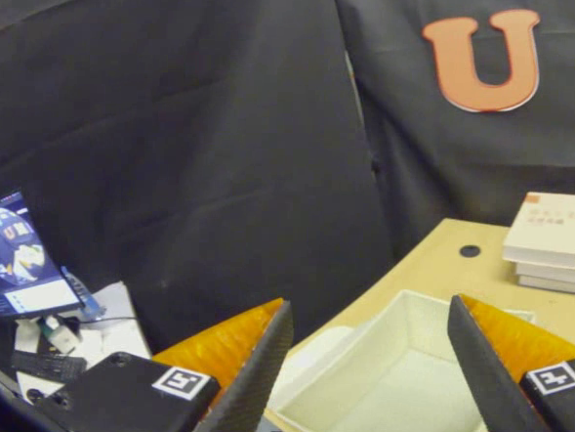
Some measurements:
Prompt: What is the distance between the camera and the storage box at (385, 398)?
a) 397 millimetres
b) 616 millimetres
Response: a

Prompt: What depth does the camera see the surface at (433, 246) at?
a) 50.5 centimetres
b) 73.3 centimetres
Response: b

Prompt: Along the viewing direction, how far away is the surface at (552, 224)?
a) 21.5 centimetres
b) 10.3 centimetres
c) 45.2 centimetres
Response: c

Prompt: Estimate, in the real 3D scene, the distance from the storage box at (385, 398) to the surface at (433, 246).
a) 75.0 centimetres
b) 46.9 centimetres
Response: b

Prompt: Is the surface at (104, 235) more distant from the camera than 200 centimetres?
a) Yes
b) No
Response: b

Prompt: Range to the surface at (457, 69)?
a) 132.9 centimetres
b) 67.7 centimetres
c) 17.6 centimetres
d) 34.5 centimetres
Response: b

